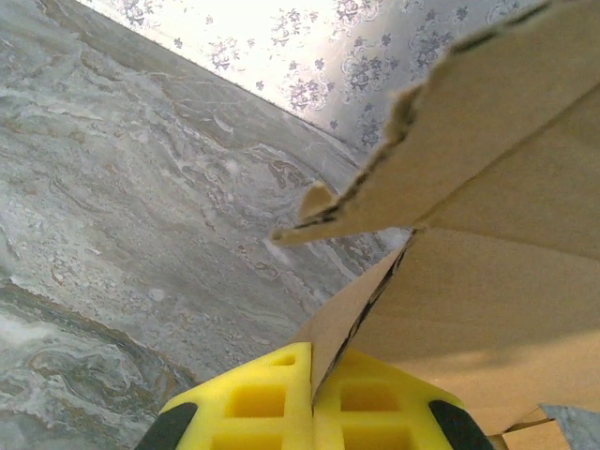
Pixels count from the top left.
> Tell me the distance from the viewpoint to the spot at pixel column 29, row 105.
[A] 20.9 inches [B] 12.4 inches
B
> what's the real distance the spot at pixel column 29, row 105 to the spot at pixel column 373, row 374
[A] 4.0 inches [B] 7.7 inches [C] 14.8 inches [D] 2.1 inches
C
> How far away from the viewer does the spot at pixel column 513, row 204 sit?
[A] 3.9 inches [B] 2.8 inches
B
> Determine the distance from the spot at pixel column 175, row 75 to the spot at pixel column 476, row 157.
[A] 8.8 inches [B] 18.4 inches
B
